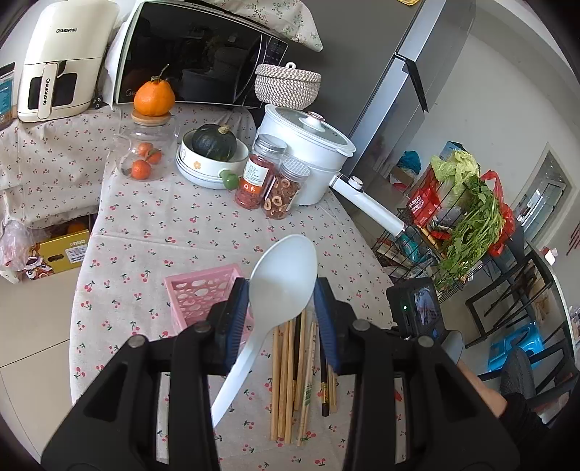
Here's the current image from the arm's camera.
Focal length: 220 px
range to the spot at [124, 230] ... 0.29m.
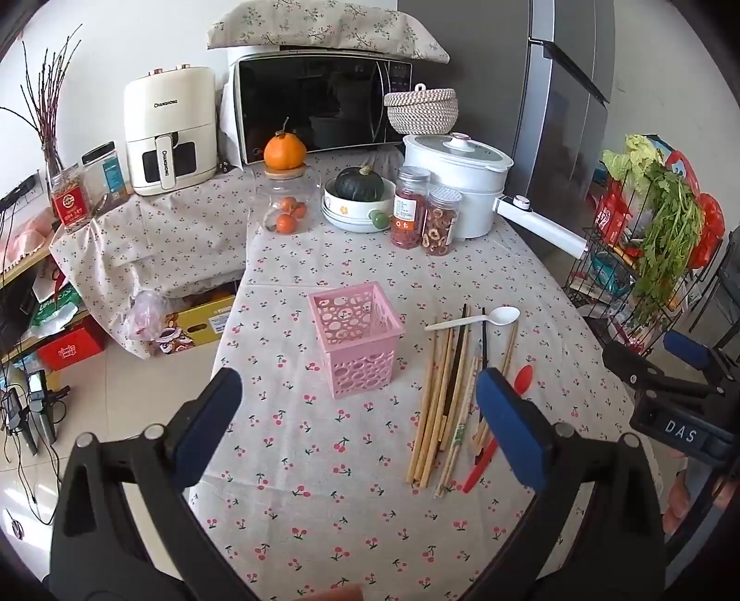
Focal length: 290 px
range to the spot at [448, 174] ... 0.46m.
